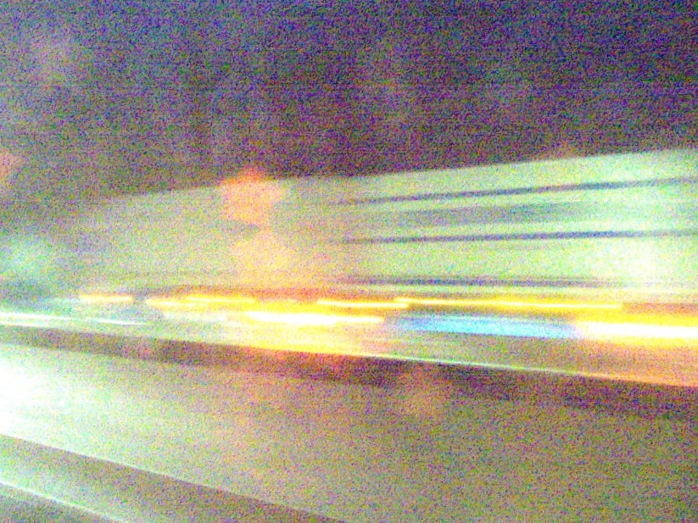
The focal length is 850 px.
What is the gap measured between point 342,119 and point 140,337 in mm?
71452

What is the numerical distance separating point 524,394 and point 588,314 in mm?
1985

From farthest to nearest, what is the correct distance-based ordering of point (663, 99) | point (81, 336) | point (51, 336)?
point (663, 99) > point (81, 336) > point (51, 336)

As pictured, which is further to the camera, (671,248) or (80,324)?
(671,248)

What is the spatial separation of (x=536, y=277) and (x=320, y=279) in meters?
5.59

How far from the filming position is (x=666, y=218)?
15371 mm

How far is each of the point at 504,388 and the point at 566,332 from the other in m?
1.68

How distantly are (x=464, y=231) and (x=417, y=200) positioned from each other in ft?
4.50

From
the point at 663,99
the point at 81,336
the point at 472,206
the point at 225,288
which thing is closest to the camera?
the point at 81,336

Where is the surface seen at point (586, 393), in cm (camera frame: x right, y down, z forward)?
(446, 242, 1617)

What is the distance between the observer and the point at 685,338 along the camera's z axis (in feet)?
50.4

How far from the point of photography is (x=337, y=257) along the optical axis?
65.9ft

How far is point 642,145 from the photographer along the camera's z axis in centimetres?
1565

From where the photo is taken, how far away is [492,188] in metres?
17.5

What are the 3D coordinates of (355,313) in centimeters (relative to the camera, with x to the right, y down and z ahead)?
(16, 119, 2003)

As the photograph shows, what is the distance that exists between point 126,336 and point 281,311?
13485 mm

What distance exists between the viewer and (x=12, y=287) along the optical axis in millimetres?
70418

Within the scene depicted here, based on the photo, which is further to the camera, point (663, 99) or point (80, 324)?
point (663, 99)

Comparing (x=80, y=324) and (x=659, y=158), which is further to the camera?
(x=659, y=158)

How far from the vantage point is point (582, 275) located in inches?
643

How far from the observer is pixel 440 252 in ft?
59.9

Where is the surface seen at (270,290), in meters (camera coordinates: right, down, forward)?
(-2.04, 0.73, 22.12)

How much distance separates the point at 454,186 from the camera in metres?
18.1
